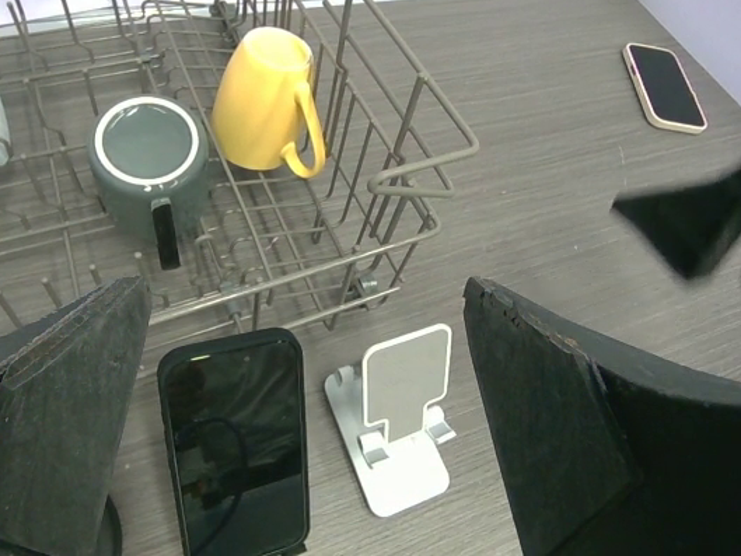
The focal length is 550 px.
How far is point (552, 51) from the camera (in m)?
0.733
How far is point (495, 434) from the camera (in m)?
0.127
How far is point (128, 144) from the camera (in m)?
0.385
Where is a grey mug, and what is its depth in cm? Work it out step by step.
Location: (146, 150)
Opposite edges: (147, 97), (147, 241)
Apparent span = 241 - 97 = 144 px
True span ≈ 11.0 cm
Depth = focal length * true span / apparent span = 550 * 11.0 / 144 = 42.0 cm
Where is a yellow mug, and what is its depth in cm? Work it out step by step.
Location: (265, 94)
Opposite edges: (268, 27), (268, 168)
Apparent span = 168 - 27 = 141 px
True span ≈ 11.9 cm
Depth = focal length * true span / apparent span = 550 * 11.9 / 141 = 46.4 cm
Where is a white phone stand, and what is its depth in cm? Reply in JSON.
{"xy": [390, 419], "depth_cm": 37.1}
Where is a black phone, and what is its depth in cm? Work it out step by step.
Location: (230, 391)
Opposite edges: (168, 449), (304, 439)
Apparent span = sqrt((304 - 168)^2 + (449 - 439)^2) = 136 px
True span ≈ 7.4 cm
Depth = focal length * true span / apparent span = 550 * 7.4 / 136 = 29.9 cm
